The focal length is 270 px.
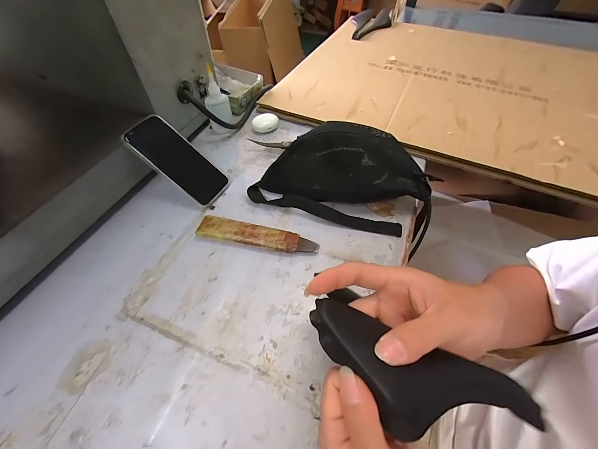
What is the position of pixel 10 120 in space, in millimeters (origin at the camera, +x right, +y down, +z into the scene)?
(-472, -169, 435)

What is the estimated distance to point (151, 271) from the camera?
38.4 centimetres

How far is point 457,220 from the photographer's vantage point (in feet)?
2.79

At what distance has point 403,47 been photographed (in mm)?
887

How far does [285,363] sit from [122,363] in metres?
0.19

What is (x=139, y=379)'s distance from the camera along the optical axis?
1.003 feet

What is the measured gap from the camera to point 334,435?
192 mm

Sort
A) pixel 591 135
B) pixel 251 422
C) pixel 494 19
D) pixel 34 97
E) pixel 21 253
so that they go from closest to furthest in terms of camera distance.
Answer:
1. pixel 251 422
2. pixel 21 253
3. pixel 34 97
4. pixel 591 135
5. pixel 494 19

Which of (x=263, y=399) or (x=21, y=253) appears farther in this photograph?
(x=21, y=253)

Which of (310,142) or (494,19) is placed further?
(494,19)

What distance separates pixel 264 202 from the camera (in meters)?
0.45

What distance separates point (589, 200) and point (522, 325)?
0.997 ft

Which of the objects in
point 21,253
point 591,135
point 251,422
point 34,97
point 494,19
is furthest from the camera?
point 494,19

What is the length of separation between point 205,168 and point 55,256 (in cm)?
24.7

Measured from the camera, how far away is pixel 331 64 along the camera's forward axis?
722 mm

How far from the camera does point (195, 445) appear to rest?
0.891ft

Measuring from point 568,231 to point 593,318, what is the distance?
2.245ft

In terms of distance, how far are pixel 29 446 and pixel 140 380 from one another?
0.11 metres

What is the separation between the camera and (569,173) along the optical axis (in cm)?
47.6

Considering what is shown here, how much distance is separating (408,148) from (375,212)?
0.17m

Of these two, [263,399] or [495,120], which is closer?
[263,399]

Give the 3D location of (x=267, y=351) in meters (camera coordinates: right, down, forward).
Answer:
(-0.038, 0.155, 0.323)

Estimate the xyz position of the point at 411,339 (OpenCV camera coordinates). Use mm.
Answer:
(83, 84, 195)
